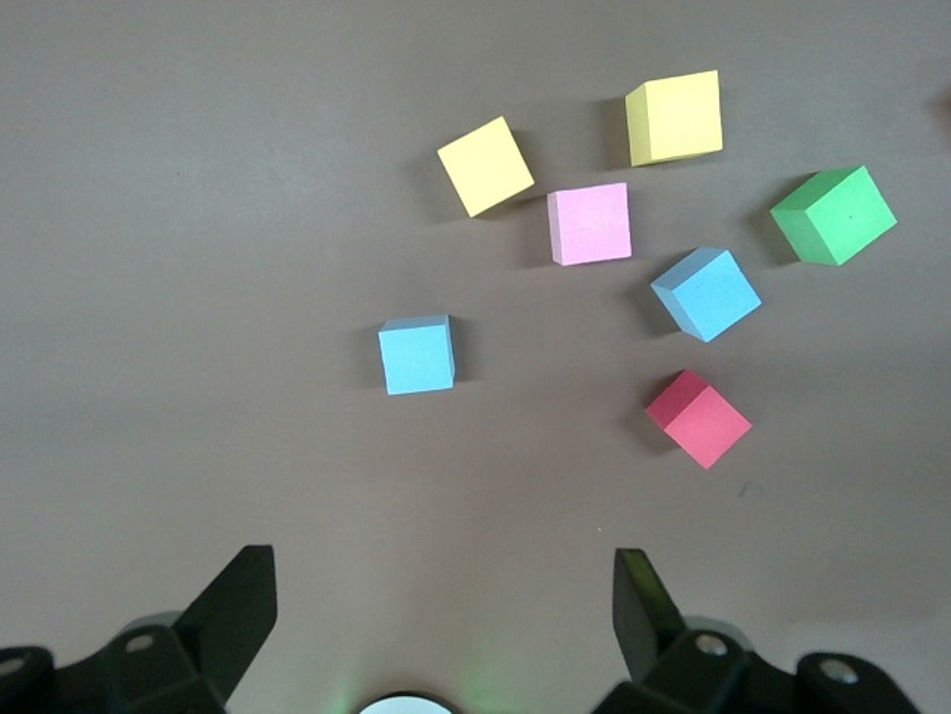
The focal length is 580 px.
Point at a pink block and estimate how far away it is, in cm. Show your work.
Position in the image: (589, 222)
Opposite edges: (585, 187), (594, 261)
Apparent size = sqrt((594 - 585)^2 + (261 - 187)^2) = 75 px
Physical size: about 6.3 cm
Depth = focal length * physical size / apparent size = 580 * 6.3 / 75 = 48.7 cm
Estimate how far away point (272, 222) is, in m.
0.55
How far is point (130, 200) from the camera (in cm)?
53.8
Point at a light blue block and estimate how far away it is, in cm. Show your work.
Position in the image: (705, 290)
Opposite edges: (673, 316), (739, 269)
Apparent size = sqrt((739 - 673)^2 + (316 - 269)^2) = 81 px
Physical size: about 6.9 cm
Depth = focal length * physical size / apparent size = 580 * 6.9 / 81 = 49.4 cm
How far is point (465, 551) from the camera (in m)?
0.63
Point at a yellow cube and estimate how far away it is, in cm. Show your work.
Position in the image: (675, 110)
Opposite edges: (629, 125), (719, 111)
Apparent size = sqrt((719 - 629)^2 + (125 - 111)^2) = 91 px
Physical size: about 7.7 cm
Depth = focal length * physical size / apparent size = 580 * 7.7 / 91 = 49.1 cm
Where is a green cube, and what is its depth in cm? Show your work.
Position in the image: (837, 211)
Opposite edges: (809, 178), (859, 251)
Apparent size = sqrt((859 - 809)^2 + (251 - 178)^2) = 88 px
Physical size: about 8.2 cm
Depth = focal length * physical size / apparent size = 580 * 8.2 / 88 = 54.0 cm
